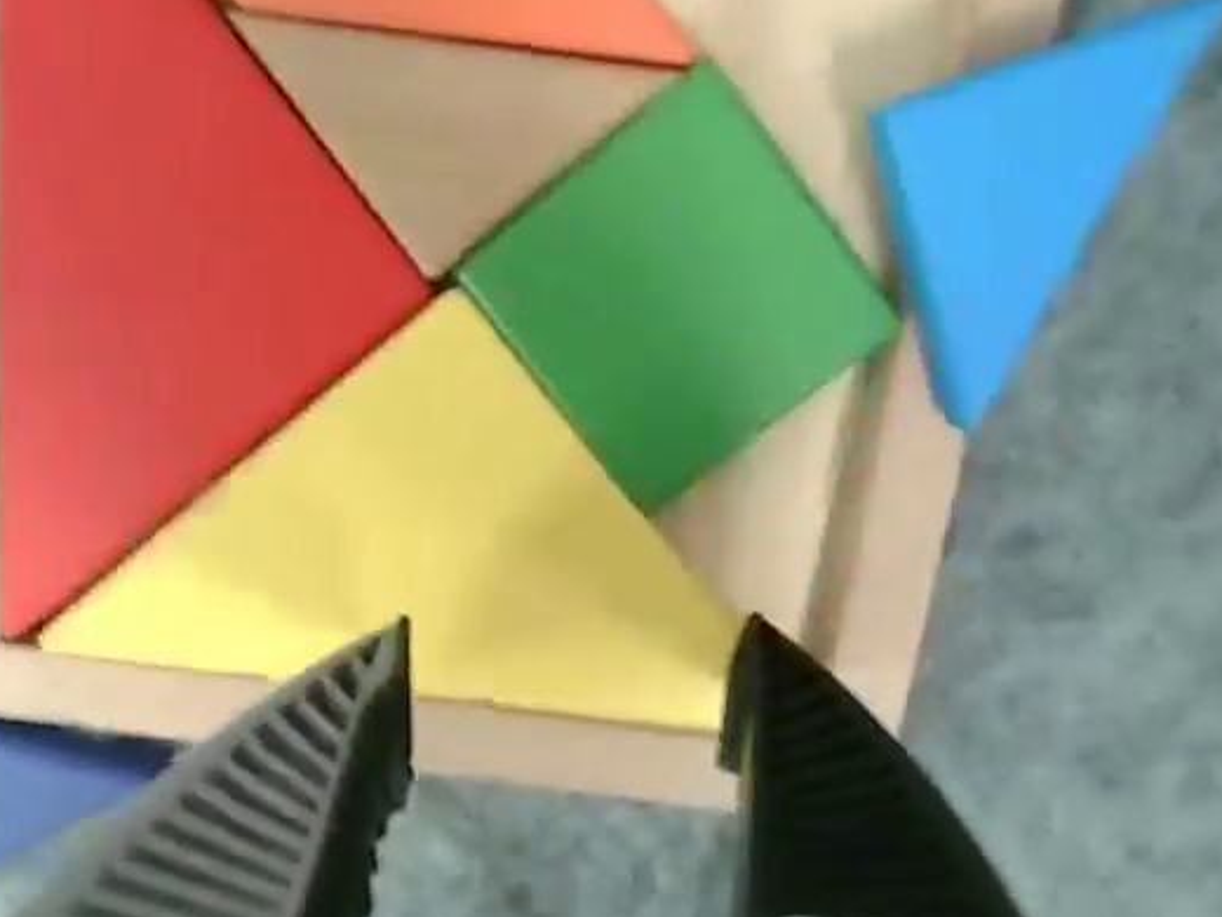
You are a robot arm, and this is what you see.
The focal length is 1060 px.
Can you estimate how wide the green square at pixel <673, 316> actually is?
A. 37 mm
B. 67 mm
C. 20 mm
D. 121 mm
A

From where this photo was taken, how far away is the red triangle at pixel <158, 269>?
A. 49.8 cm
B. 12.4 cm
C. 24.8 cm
B

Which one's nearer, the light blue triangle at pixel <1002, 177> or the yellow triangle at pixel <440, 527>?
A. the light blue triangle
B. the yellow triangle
A

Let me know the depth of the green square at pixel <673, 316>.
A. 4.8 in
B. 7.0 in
A

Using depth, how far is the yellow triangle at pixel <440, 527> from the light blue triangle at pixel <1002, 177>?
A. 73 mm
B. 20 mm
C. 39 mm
A

